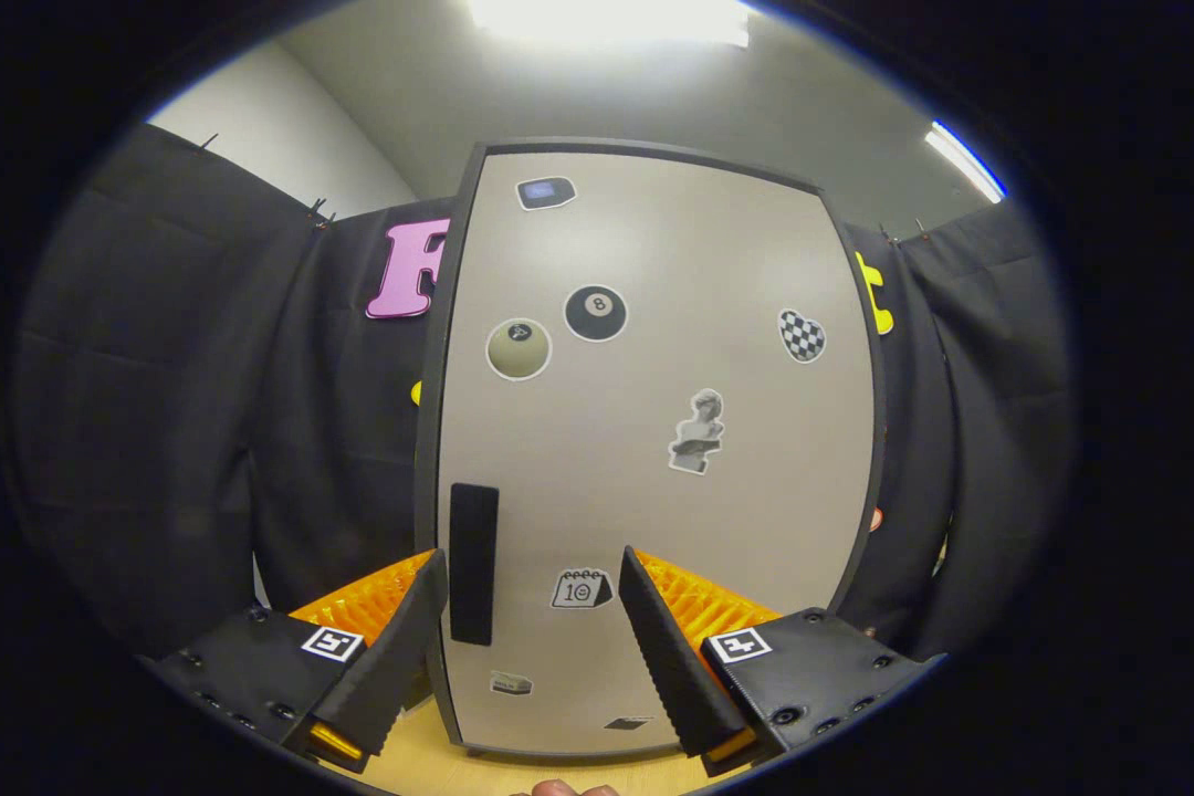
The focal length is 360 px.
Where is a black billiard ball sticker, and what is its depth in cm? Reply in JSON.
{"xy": [596, 311], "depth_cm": 24.3}
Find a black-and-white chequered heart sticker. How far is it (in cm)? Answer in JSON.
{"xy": [803, 333], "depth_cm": 22.6}
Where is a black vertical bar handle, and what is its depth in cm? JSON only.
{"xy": [473, 499], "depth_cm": 23.5}
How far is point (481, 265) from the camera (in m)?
0.254
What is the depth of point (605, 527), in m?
0.230
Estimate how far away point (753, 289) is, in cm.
23.3
